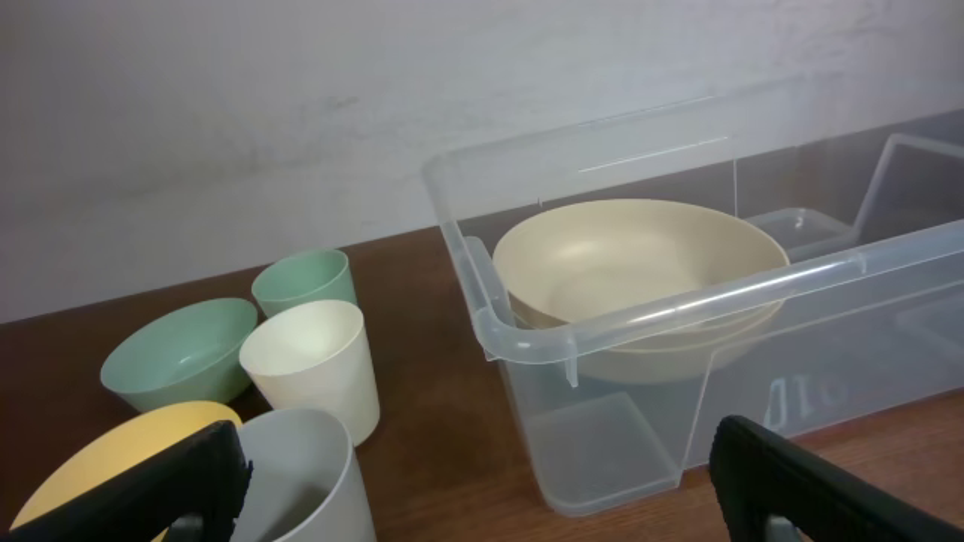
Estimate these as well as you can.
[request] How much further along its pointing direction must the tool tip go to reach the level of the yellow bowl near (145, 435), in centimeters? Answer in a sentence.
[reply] Depth-wise, along the approach, the yellow bowl near (145, 435) lies in front of the fingers by 16.4 centimeters.
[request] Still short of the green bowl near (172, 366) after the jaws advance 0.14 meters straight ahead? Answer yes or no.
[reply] yes
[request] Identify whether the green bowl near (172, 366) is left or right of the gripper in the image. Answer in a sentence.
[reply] To line up with the green bowl near (172, 366), the gripper must shift left.
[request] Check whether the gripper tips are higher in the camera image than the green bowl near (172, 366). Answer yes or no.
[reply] No.
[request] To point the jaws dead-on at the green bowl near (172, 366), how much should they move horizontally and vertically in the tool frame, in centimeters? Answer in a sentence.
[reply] Aligning the claw with the green bowl near (172, 366) in the tool frame takes 27.8 centimeters to the left and 19.4 centimeters down.
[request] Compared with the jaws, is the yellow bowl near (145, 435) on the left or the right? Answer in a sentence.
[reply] To reach the yellow bowl near (145, 435), the hand has to go left.
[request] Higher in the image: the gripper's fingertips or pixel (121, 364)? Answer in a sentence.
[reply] In the image, pixel (121, 364) appears higher than the gripper's fingertips.
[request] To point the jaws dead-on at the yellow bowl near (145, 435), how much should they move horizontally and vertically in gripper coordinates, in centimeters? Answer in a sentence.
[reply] In the tool frame, pointing the fingers straight at the yellow bowl near (145, 435) calls for a shift of 21.9 centimeters to the left and 16.1 centimeters down.
